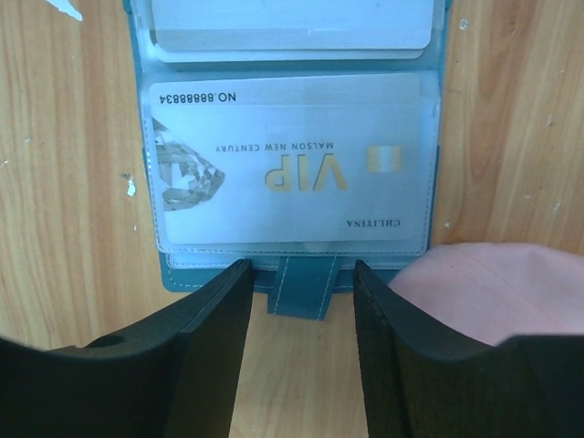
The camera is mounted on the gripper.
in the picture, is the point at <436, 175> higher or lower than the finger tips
higher
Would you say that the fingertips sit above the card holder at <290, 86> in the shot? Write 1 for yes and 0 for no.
0
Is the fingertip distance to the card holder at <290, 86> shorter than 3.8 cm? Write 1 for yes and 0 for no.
0
